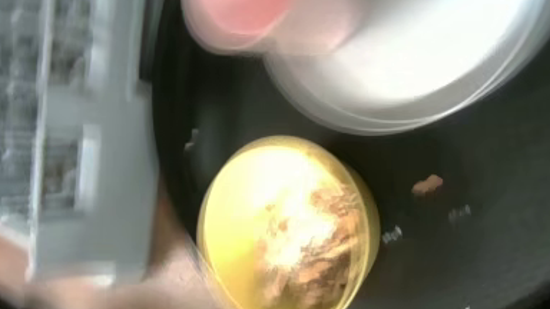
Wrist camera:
Quick check: how far is the spot at (284,145) from the spot at (168,9) in cm? A rough figure will do. Answer: 17 cm
Quick check: how far is the spot at (17,125) from the spot at (100,222) in cm? A rough figure will do. Answer: 19 cm
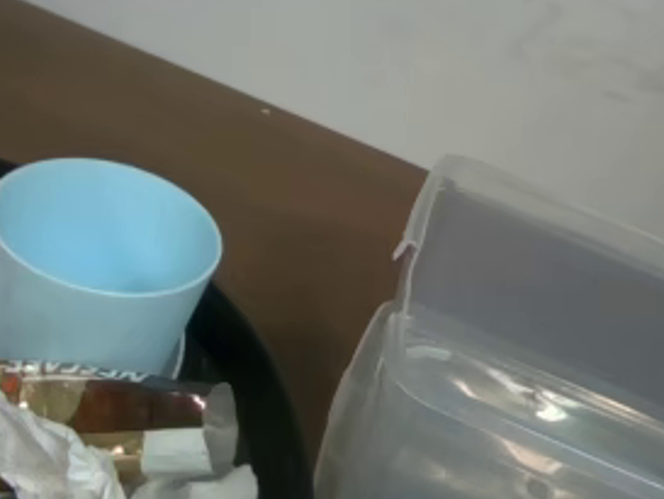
Quick check: how far is the spot at (373,47) from the spot at (533,164) in cm? A rough figure will do. Answer: 16 cm
Quick check: how far is the spot at (577,20) from the spot at (599,62) in cm? A rough figure will do. Answer: 3 cm
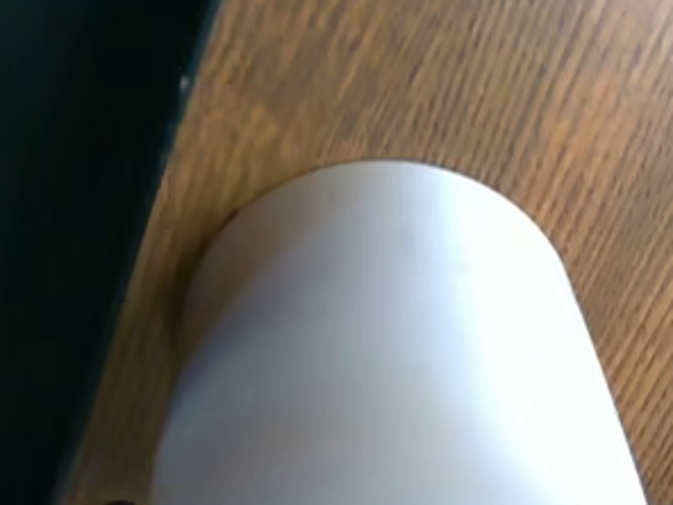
Quick check: how far is the spot at (17,48) from the spot at (596,469) in cm? A rough figure will do. Answer: 10 cm
Quick check: how far is the spot at (92,194) from the spot at (144,10) in cm? A rough figure will do. Answer: 3 cm
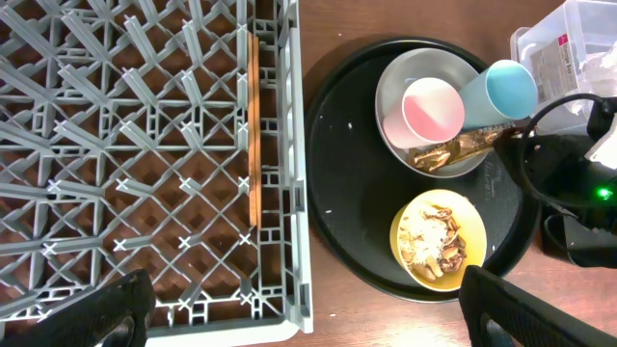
Quick check: how far is the spot at (403,236) from the spot at (48,322) in cm? A rough figure will do. Answer: 38 cm
Quick check: how far is the spot at (46,125) from the spot at (41,271) in cm? A rough figure will do. Answer: 16 cm
